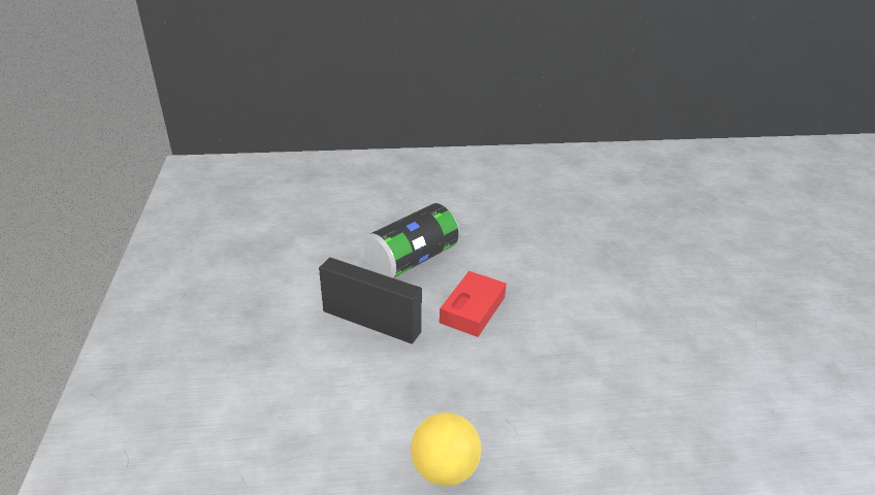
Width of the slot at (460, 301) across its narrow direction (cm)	1.4
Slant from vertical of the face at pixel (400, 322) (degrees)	0
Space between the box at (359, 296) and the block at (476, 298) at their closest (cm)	2.8
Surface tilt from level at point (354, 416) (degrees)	0
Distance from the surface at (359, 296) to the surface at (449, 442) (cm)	24.1
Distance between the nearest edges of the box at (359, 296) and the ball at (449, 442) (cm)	14.2
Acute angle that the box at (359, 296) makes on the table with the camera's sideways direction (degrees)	26
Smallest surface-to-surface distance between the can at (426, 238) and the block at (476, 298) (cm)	5.7
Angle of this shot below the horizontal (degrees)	36
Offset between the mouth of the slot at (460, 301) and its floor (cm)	0.6
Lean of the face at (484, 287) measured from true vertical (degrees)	90
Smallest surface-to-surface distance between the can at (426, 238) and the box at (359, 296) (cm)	5.7
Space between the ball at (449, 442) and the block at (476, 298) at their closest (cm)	15.8
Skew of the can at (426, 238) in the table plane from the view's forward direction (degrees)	46
